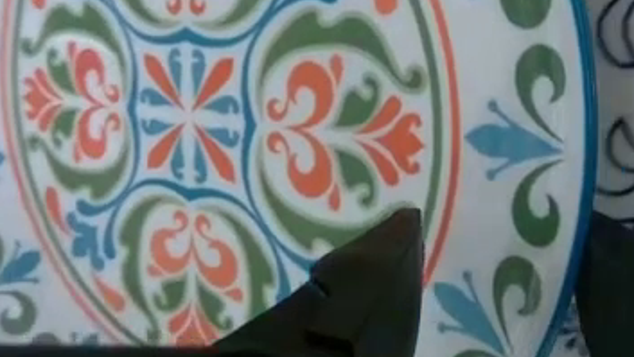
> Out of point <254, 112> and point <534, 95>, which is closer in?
point <534, 95>
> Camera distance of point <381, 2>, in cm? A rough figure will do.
about 12 centimeters
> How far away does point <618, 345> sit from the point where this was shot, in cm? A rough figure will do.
about 8 centimeters
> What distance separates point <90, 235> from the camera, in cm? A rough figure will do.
about 19 centimeters
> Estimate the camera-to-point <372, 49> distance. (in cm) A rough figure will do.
about 12 centimeters
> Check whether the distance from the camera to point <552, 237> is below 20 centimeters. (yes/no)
yes
